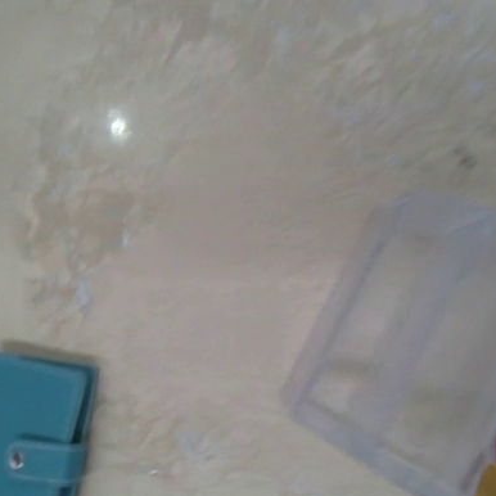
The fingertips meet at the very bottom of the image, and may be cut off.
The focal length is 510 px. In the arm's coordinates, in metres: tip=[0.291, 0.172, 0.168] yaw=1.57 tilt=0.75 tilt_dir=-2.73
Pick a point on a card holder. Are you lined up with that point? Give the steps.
Card holder: at (27, 459)
Spot straight below the gripper: (340, 442)
Error right in the image: about -0.162 m
Error up in the image: about -0.011 m
Image right, in the arm's axes = (cos(yaw), sin(yaw)) = (cos(1.57), sin(1.57)) = (0.001, 1.000)
Image up, in the arm's axes = (-sin(yaw), cos(yaw)) = (-1.000, 0.001)
Move = error right * image right + error up * image up = -0.162 * (0.001, 1.000) + (-0.011) * (-1.000, 0.001) = (0.011, -0.162) m
Goal = tip + move = (0.291, 0.172) + (0.011, -0.162) = (0.302, 0.010) m
Distance to move = sqrt(0.011^2 + (-0.162)^2) = 0.162 m
Lined up (within 0.02 m)? 0.162 >= 0.02, so no
